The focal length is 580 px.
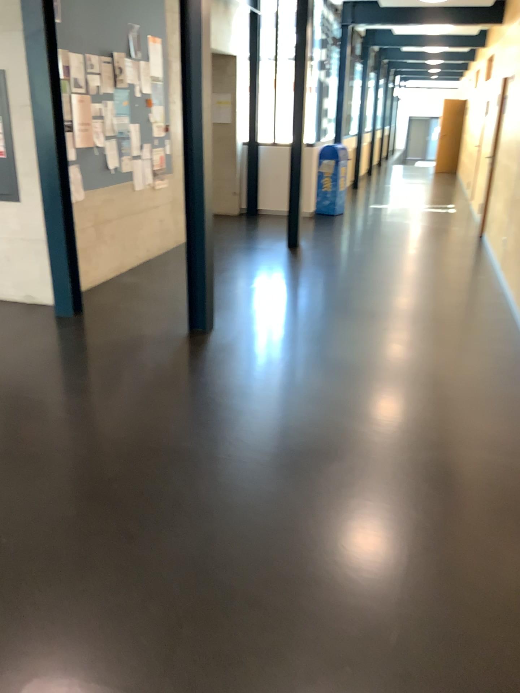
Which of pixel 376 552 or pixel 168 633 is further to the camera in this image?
pixel 376 552

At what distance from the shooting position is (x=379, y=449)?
9.35 ft

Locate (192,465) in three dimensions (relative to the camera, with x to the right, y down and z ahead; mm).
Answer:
(-309, 588, 2691)

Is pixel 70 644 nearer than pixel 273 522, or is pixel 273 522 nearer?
pixel 70 644

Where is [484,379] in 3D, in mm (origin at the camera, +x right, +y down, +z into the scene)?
(1419, 252, 3646)

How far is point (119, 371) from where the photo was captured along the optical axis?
12.0ft

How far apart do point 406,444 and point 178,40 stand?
9.49 ft

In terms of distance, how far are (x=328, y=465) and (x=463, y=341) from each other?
2013 millimetres

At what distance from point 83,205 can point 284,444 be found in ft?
9.82

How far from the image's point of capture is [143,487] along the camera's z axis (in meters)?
2.52

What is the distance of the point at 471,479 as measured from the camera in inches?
103

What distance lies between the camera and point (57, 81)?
4109mm

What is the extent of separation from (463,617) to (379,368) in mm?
2008

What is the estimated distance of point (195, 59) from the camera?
12.4 feet

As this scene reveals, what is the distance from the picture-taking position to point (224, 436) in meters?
2.95

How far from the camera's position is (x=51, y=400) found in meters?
3.25

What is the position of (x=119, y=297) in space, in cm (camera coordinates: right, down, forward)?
(-119, -35, 496)

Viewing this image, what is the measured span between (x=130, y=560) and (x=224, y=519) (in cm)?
41

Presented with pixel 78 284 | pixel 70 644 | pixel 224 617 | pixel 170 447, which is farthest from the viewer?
pixel 78 284

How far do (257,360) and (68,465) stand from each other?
154cm

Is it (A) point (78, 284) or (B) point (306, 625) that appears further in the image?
(A) point (78, 284)

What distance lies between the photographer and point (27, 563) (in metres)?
2.08

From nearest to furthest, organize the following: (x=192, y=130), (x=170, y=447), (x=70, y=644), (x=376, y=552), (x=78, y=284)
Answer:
1. (x=70, y=644)
2. (x=376, y=552)
3. (x=170, y=447)
4. (x=192, y=130)
5. (x=78, y=284)
